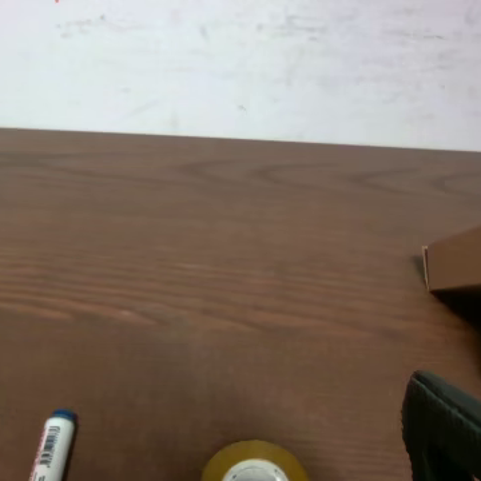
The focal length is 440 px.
Prompt: If the tape roll is going to bump into the blue cap at (62, 413) by moving sideways, it has to move which way in the picture, left or right?
Response: left

Prompt: Of the tape roll and the blue cap at (62, 413), how many sit further left in the photo than the blue cap at (62, 413): none or one?
Response: none

